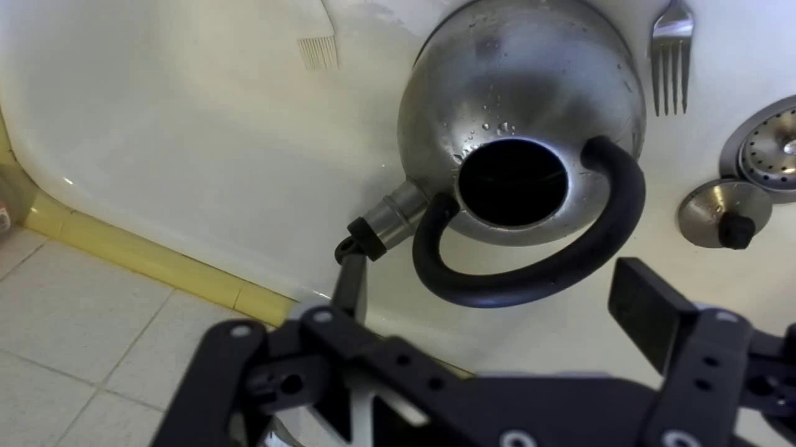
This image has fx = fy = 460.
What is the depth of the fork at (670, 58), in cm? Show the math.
Physical span ≈ 2.9 cm
Edges: (650, 56), (689, 60)
Apparent span = √((689 − 650)² + (60 − 56)²) = 39 px
Depth = focal length × physical span ÷ apparent span = 460 × 2.9 ÷ 39 = 34.2 cm
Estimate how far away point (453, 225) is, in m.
0.337
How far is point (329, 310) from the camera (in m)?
0.118
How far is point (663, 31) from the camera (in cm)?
33.7
